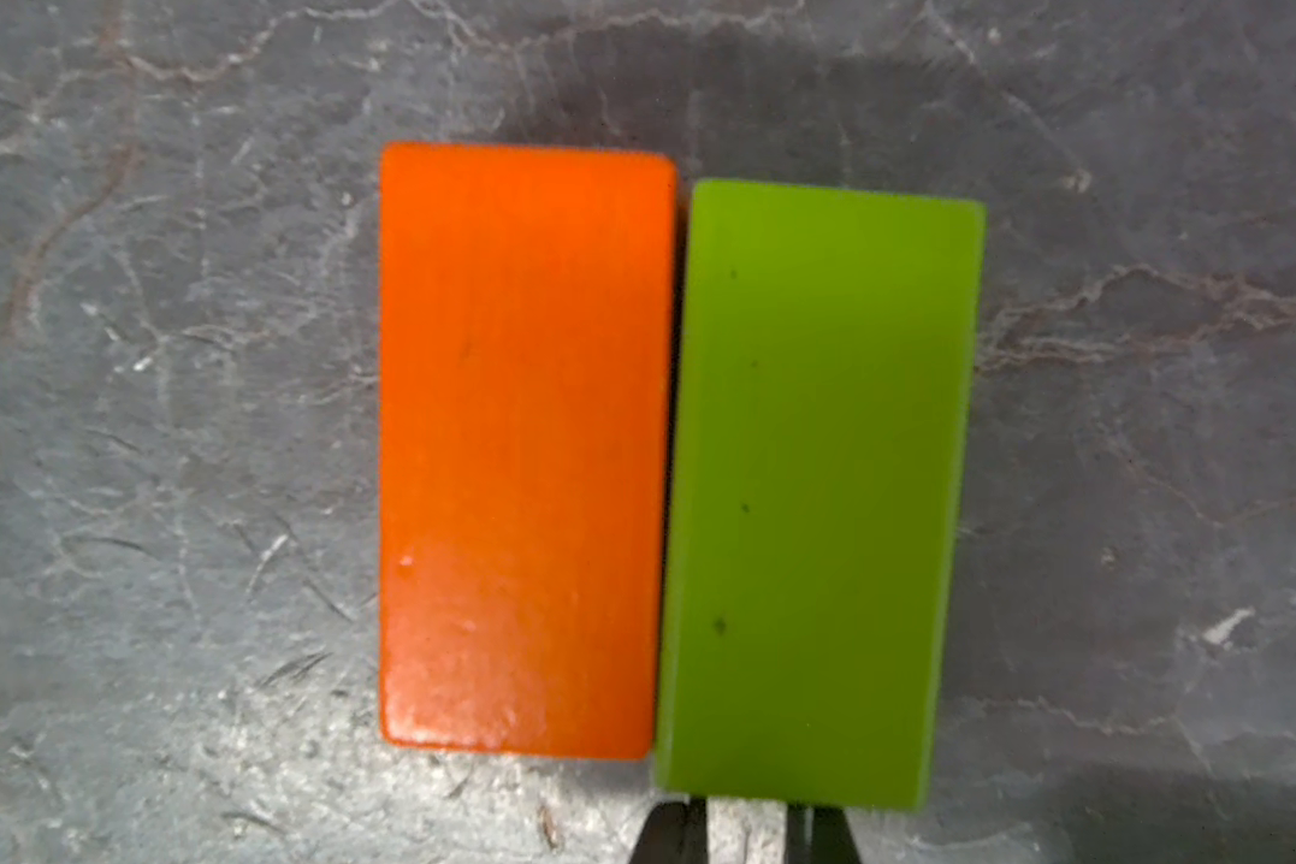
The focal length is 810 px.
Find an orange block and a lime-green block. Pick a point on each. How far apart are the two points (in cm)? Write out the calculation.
Orange block: at (522, 447), depth ~ 8.5 cm
Lime-green block: at (815, 498), depth ~ 8.4 cm
Offset across the image ~ 3.1 cm
Depth offset = 8.5 - 8.4 = 0.1 cm
Distance = sqrt(offset across the image**2 + depth offset**2) = sqrt(3.1**2 + 0.1**2) = 3.1 cm
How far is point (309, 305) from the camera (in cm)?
11.3
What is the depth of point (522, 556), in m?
0.086
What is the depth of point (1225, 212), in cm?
11.2
